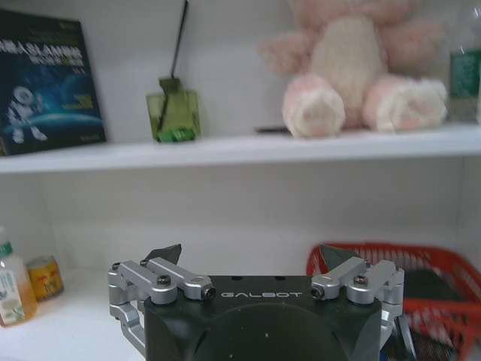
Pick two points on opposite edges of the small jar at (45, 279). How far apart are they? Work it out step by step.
Real size ≈ 9.8 cm
Opposite edges: (39, 257), (51, 297)
Apparent size = √((51 − 39)² + (297 − 257)²) = 42 px
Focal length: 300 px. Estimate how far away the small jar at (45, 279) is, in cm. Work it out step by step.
Depth = focal length × real size / apparent size = 300 × 9.8 / 42 = 70.0 cm
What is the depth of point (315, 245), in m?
0.601
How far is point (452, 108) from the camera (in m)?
0.372
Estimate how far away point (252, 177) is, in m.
0.604
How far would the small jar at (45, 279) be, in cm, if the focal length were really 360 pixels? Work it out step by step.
Depth = focal length × real size / apparent size = 360 × 9.8 / 42 = 84.0 cm
